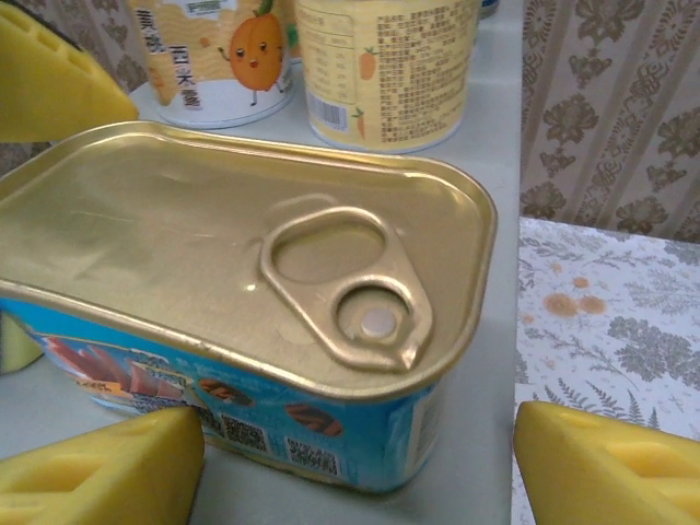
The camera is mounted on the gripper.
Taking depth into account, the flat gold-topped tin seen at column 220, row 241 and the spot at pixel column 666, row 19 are 601 millimeters apart.
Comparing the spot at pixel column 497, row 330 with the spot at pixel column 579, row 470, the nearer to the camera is the spot at pixel column 579, row 470.
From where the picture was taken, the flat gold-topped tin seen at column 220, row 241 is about 76 millimeters away.
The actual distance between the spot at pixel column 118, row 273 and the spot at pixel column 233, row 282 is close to 20 millimeters.
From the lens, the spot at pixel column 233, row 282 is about 69 millimeters away.
